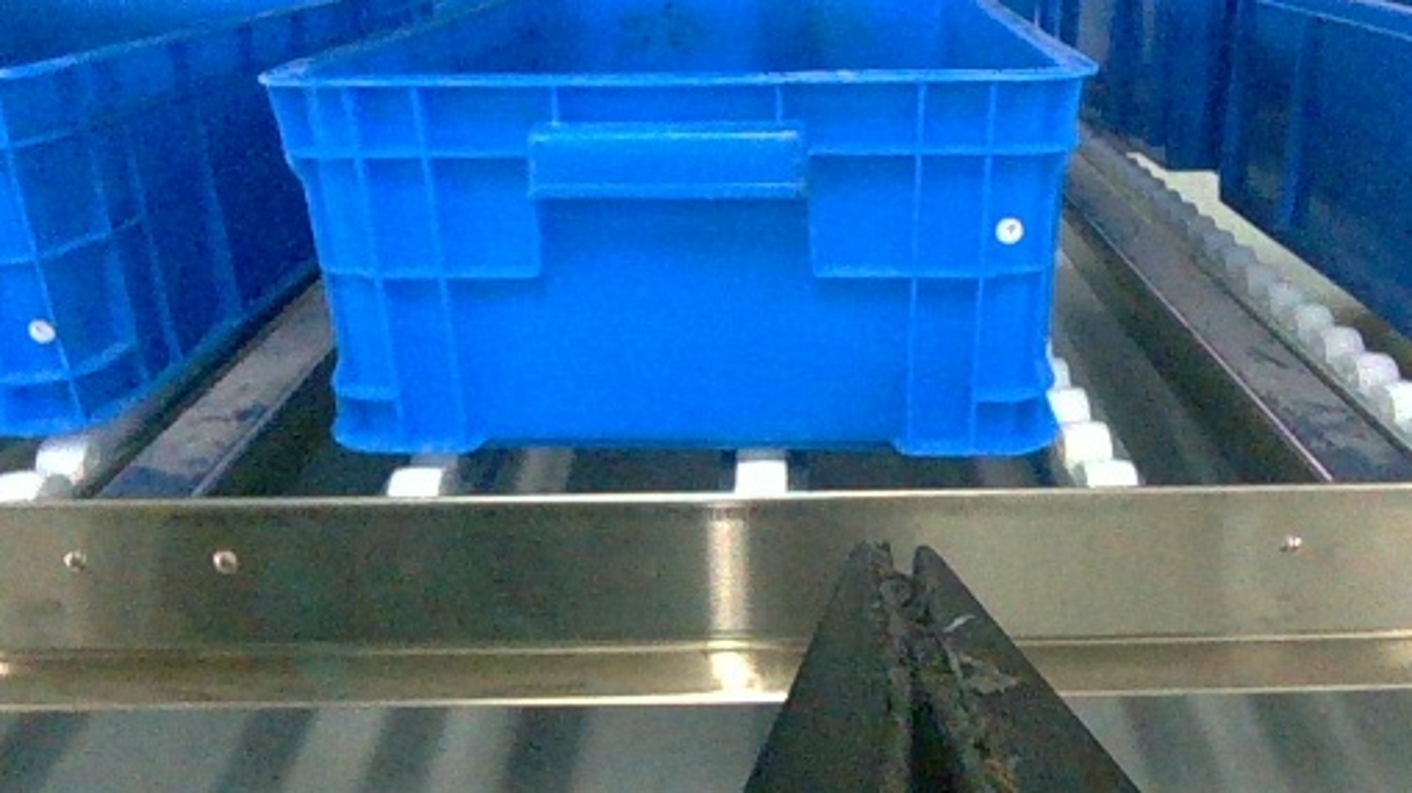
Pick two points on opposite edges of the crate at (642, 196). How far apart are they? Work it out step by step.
Actual size ≈ 29.1 cm
Endpoints: (305, 195), (1060, 199)
Size in pixels = √((1060 − 305)² + (199 − 195)²) = 755 px
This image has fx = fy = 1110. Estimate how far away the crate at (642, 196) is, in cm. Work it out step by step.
Depth = focal length × actual size / size in pixels = 1110 × 29.1 / 755 = 42.8 cm
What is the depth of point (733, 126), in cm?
40.4
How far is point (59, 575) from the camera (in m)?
0.417
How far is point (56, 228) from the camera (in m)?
0.469
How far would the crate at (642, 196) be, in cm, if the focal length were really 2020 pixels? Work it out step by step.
Depth = focal length × actual size / size in pixels = 2020 × 29.1 / 755 = 77.9 cm
